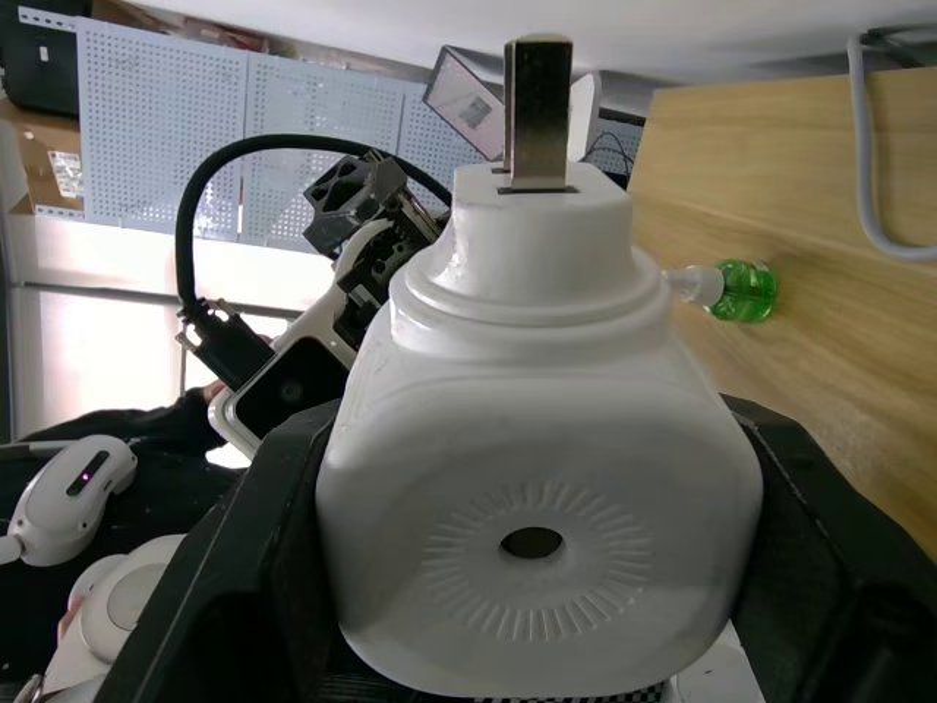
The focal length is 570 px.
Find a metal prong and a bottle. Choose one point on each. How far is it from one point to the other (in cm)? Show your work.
Metal prong: at (535, 169), depth ≈ 7.2 cm
Bottle: at (737, 292), depth ≈ 42.1 cm
Gap in the image plane ≈ 19.2 cm
Depth gap = 42.1 - 7.2 = 34.9 cm
Distance = sqrt(gap in the image plane^2 + depth gap^2) = sqrt(19.2^2 + 34.9^2) = 39.8 cm
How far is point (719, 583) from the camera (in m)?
0.074
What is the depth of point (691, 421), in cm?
6.5
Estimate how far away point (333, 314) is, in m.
0.205
